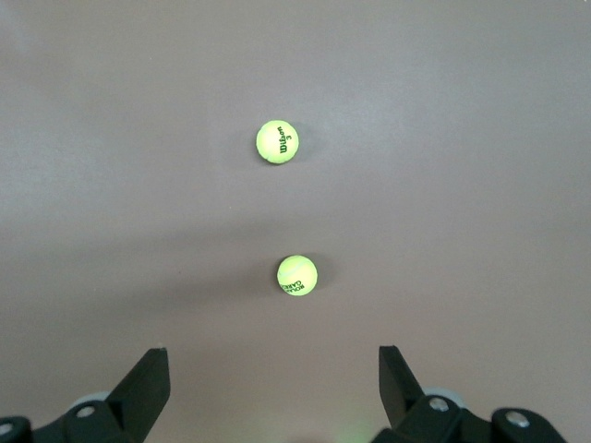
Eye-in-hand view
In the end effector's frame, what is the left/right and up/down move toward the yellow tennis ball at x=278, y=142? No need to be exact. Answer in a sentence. Shift 2cm to the left and 14cm up.
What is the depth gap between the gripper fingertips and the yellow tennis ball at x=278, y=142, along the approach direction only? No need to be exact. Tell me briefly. Close to 41cm.
